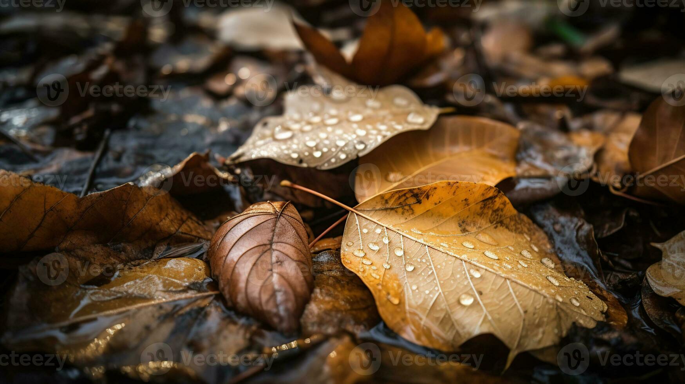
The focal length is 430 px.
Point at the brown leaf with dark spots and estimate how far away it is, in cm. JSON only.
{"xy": [265, 263], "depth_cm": 11.4}
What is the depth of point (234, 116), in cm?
19.8
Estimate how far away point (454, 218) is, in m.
0.13
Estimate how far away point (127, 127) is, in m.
0.19
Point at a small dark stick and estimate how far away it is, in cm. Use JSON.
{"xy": [96, 161], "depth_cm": 16.1}
